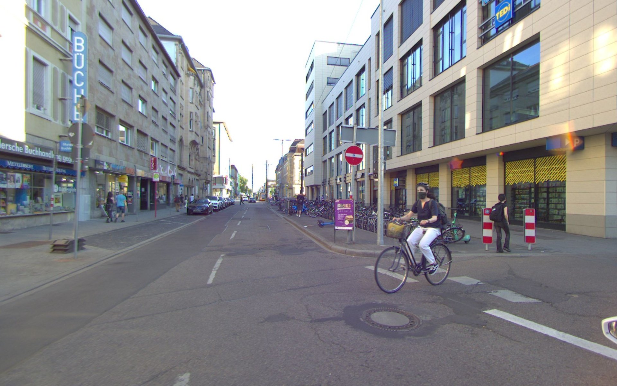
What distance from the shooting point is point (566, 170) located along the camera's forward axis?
1320 cm

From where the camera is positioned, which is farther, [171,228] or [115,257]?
[171,228]

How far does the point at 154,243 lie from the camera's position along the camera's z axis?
10876 mm

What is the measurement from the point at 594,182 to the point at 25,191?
24.8m

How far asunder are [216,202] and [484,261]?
3202cm

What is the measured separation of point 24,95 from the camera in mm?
13850

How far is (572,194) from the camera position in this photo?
1293 cm

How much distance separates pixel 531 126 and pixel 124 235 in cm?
1725

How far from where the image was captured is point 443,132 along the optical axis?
55.7 m

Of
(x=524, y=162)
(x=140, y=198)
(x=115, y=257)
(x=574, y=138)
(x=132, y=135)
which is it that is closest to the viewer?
(x=115, y=257)

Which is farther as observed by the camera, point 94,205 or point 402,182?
point 402,182

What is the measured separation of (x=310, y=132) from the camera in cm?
6493

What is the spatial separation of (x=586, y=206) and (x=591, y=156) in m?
1.88

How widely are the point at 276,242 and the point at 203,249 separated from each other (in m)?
2.39

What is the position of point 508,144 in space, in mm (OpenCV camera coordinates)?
(9343, -2285, 14926)

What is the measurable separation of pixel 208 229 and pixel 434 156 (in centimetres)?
1455

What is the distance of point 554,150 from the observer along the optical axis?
1417cm

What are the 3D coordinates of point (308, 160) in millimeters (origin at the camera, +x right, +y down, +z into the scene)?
(-629, -7058, 67869)

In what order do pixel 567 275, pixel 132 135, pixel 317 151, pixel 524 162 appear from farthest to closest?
pixel 317 151 → pixel 132 135 → pixel 524 162 → pixel 567 275

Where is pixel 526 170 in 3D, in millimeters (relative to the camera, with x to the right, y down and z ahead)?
(10629, -1151, 15585)

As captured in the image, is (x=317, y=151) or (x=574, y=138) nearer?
(x=574, y=138)

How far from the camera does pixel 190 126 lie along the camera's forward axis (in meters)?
46.1

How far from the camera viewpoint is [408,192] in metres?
26.7
